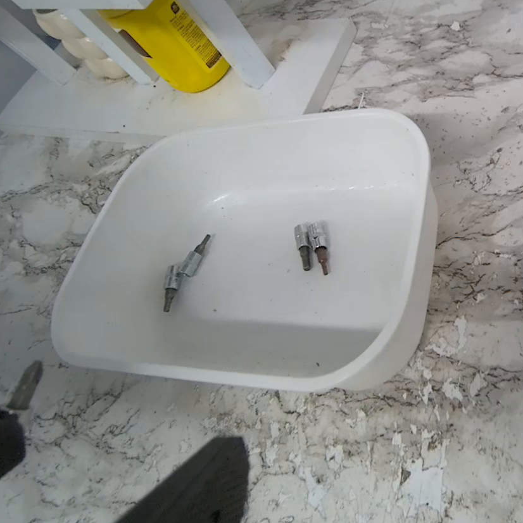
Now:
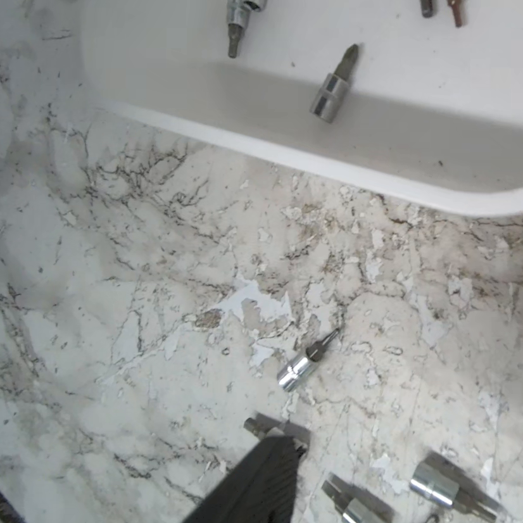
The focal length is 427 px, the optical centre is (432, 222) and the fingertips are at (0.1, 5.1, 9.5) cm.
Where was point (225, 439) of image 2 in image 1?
out of view
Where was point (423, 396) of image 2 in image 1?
out of view
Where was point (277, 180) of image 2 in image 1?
[198, 398]
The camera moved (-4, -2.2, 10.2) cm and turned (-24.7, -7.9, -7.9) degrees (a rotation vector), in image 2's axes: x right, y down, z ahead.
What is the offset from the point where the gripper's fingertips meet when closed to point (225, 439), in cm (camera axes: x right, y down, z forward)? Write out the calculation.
Match in image 1: out of view, so can't triangulate
Depth by eye ≈ 20.9 cm
Right of the camera ≈ -10.2 cm
Down from the camera ≈ 10.0 cm
Offset = (right, down, depth) - fingertips = (-10.2, 10.0, 20.9) - (0.1, 5.1, 9.5) = (-10.3, 4.9, 11.4) cm
Between the fingers? no
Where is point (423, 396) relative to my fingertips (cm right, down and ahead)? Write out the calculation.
Match in image 1: out of view, so can't triangulate
Depth by eye ≈ 17.6 cm
Right of the camera ≈ -0.4 cm
Down from the camera ≈ 6.7 cm
Offset = (right, down, depth) - fingertips = (-0.4, 6.7, 17.6) - (0.1, 5.1, 9.5) = (-0.5, 1.6, 8.1) cm
Between the fingers? no
